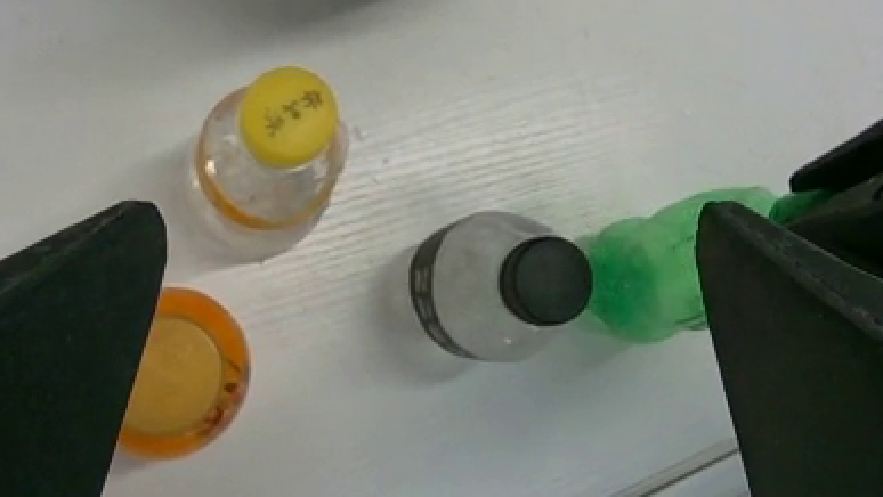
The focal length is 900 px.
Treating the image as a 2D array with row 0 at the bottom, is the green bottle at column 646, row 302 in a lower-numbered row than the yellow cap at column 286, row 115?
yes

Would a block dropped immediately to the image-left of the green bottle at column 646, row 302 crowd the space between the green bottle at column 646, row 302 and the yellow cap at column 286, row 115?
yes

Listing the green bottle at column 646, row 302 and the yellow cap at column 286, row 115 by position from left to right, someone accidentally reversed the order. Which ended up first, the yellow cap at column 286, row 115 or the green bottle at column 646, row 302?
the green bottle

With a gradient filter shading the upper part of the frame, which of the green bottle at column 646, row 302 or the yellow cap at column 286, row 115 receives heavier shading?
the yellow cap

